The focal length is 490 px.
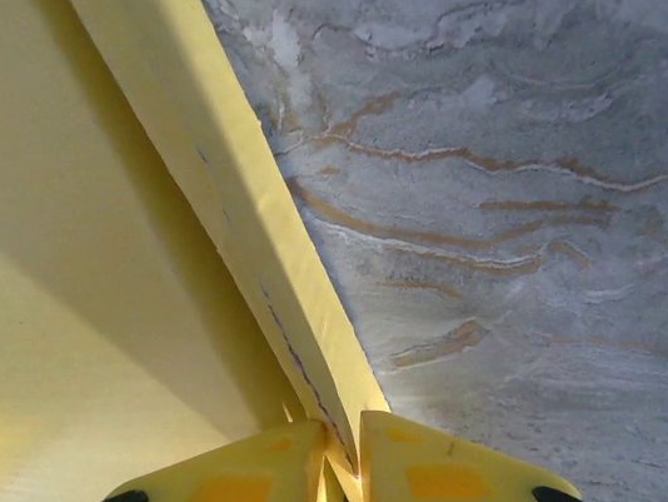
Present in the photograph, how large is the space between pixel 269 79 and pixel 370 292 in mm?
50

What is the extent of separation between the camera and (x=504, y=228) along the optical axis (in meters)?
0.09

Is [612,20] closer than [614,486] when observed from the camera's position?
Yes

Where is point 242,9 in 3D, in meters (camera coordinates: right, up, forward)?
(-0.017, 0.044, 0.089)

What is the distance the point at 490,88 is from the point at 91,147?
8.0 centimetres

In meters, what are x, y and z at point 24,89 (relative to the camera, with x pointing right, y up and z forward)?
(-0.064, 0.034, 0.101)

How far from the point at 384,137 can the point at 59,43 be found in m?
0.07

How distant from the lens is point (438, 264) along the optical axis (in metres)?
0.10

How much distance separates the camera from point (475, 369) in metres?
0.11

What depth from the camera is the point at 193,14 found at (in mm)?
88

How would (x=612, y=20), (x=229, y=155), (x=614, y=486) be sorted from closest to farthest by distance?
(x=612, y=20) < (x=229, y=155) < (x=614, y=486)

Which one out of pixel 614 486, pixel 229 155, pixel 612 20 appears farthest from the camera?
pixel 614 486

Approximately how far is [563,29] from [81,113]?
9.1 cm

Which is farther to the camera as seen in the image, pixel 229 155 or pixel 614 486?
pixel 614 486

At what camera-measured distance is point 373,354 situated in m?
0.12

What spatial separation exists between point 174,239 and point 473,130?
6.6cm

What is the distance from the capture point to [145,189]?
0.340 ft

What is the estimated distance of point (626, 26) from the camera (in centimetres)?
7.1

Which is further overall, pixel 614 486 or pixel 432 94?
pixel 614 486

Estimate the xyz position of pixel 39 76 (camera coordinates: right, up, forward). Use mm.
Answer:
(-60, 35, 98)

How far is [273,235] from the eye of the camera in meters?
0.10

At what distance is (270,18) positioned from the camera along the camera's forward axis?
88 mm

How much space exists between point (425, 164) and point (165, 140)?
0.05 metres
